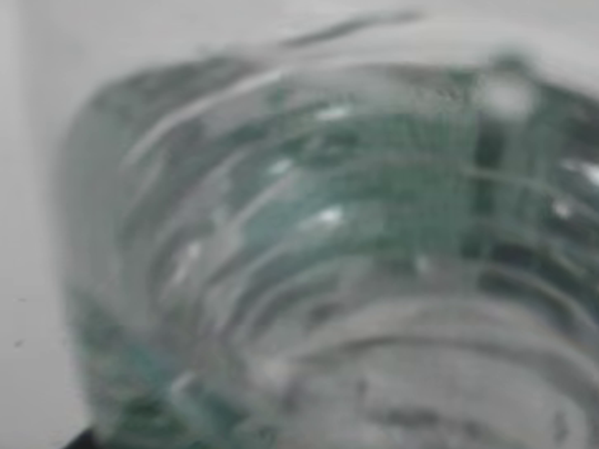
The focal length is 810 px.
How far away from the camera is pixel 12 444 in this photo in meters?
0.156

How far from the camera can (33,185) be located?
0.718 ft

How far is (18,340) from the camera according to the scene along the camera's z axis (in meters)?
0.176

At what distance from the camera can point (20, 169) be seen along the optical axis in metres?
0.224
